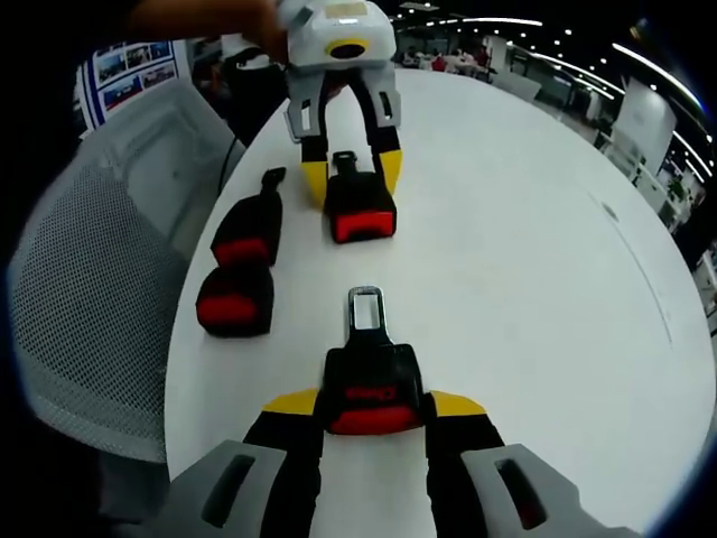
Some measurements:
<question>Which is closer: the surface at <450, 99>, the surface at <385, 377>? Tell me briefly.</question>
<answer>The closer one is the surface at <385, 377>.</answer>
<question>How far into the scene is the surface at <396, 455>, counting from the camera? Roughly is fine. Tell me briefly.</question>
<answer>Roughly 11cm from the viewpoint.</answer>
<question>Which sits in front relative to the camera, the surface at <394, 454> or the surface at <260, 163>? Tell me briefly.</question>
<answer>That would be the surface at <394, 454>.</answer>
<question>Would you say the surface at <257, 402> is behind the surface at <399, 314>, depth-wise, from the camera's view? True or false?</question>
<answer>False</answer>
